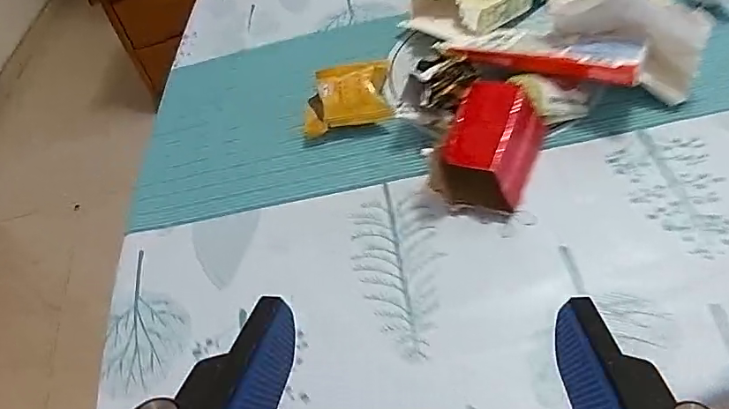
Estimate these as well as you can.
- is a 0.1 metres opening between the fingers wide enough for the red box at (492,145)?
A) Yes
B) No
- A
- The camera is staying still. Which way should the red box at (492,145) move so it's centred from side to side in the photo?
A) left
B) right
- A
